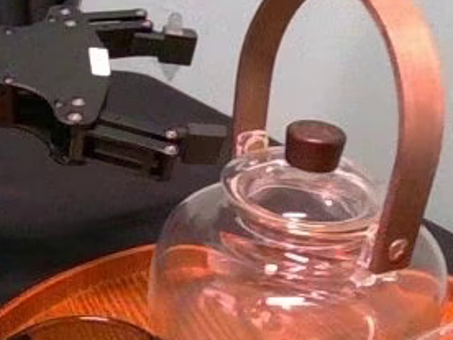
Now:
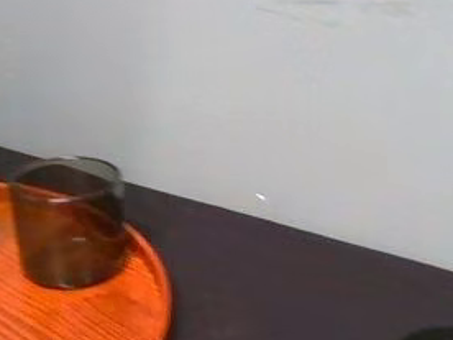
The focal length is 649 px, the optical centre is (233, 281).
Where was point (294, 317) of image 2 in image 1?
out of view
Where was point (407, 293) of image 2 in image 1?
out of view
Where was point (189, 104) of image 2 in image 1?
out of view
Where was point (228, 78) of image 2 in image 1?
out of view
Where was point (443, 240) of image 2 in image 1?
out of view
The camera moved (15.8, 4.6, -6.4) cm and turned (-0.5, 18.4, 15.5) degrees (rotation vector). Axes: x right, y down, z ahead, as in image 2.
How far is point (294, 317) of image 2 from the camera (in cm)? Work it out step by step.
Same point in image 1: out of view, so can't triangulate
Estimated depth ~ 37.6 cm
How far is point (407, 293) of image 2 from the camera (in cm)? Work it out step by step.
Same point in image 1: out of view, so can't triangulate
Estimated depth ~ 40.4 cm
